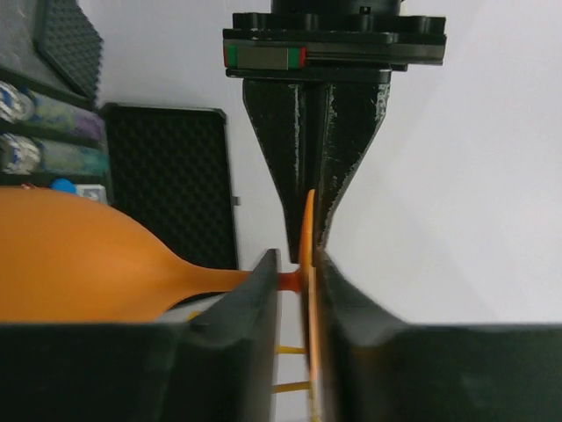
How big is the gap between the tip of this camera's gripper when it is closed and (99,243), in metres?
0.081

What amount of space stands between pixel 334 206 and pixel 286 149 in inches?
1.24

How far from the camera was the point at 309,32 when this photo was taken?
13.3cm

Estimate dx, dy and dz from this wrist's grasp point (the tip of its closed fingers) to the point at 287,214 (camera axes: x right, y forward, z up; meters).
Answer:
(-0.003, 0.014, 0.016)

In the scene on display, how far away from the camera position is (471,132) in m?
0.709

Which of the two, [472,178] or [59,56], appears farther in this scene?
[472,178]

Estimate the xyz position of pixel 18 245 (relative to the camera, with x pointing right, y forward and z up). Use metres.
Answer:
(-0.097, 0.145, -0.013)

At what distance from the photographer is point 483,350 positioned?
0.032m

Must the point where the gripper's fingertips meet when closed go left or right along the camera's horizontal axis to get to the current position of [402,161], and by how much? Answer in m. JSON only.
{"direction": "right", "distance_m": 0.229}

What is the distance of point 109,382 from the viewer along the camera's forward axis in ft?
0.104

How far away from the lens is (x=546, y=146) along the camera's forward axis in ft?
2.344

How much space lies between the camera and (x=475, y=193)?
73.1cm

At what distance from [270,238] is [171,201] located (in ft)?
0.679

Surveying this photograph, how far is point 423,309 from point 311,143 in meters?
0.728

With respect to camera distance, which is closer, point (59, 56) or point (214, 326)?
point (214, 326)

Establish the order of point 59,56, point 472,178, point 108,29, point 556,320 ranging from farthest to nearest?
point 556,320 → point 472,178 → point 108,29 → point 59,56

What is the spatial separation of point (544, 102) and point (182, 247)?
729mm

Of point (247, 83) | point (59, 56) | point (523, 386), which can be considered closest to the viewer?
point (523, 386)

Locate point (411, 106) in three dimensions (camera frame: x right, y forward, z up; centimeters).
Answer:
(24.5, 70.0, 19.5)

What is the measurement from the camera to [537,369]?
0.100ft

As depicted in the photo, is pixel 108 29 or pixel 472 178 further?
pixel 472 178

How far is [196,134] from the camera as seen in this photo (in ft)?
2.189

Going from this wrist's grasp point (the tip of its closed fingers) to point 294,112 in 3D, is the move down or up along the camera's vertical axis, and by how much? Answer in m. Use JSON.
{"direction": "up", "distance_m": 0.054}

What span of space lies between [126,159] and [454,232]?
61.9 cm

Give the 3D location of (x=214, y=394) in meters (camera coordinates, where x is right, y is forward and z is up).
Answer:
(-0.008, 0.049, -0.023)

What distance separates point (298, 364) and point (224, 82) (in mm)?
591

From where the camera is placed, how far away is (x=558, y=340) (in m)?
0.032
